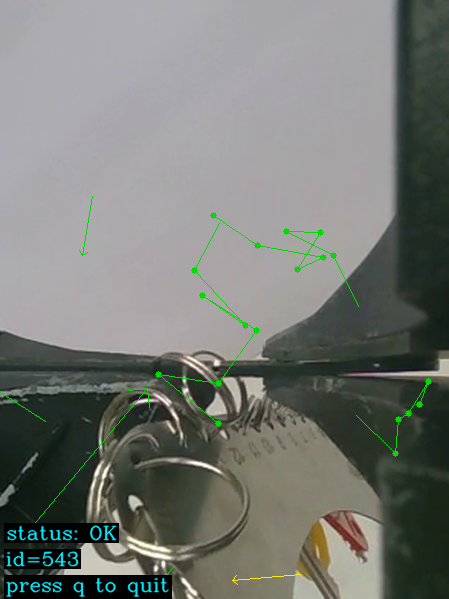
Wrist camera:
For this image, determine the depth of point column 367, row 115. Maybe 728 millimeters.
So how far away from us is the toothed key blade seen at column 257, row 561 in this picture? Maybe 130 millimeters.
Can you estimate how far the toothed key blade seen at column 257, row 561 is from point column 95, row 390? I get 56 millimeters.
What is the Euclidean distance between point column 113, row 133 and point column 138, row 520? approx 654 millimeters
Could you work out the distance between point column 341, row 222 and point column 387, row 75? My estimate is 182 millimeters.
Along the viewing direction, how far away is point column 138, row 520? I'd estimate 124 millimeters.
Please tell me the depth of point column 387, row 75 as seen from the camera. About 706 millimeters from the camera.
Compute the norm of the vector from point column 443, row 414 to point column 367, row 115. That's roughly 734 millimeters.
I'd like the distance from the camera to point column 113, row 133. Somewhere near 721 millimeters.
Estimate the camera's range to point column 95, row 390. Roughly 145 millimeters.
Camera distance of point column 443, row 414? About 45 millimeters from the camera.
